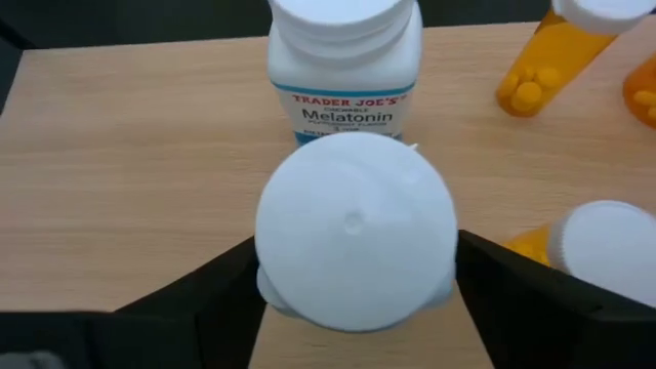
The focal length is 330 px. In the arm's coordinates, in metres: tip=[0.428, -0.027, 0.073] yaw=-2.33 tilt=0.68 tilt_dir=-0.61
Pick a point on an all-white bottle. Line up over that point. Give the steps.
All-white bottle: pixel (353, 231)
Spot straight below the gripper: (362, 242)
Offset right in the picture ≈ -0.001 m
Offset up in the picture ≈ -0.005 m (measured in the arm's xy plane; from this camera angle, the point appears above the landing spot)
Picture right, in the arm's axes = (cos(yaw), sin(yaw)) = (cos(-2.33), sin(-2.33)) = (-0.688, -0.725)
Picture up, in the arm's axes = (-sin(yaw), cos(yaw)) = (0.725, -0.688)
Move = offset right × picture right + offset up × picture up = -0.001 × (-0.688, -0.725) + (-0.005) × (0.725, -0.688) = (-0.003, 0.004) m
Target = tip + move = (0.428, -0.027) + (-0.003, 0.004) = (0.425, -0.023) m
Distance to move = √((-0.003)² + 0.004²) = 0.005 m
Lined up before moving (within 0.02 m)? 0.005 < 0.02, so yes
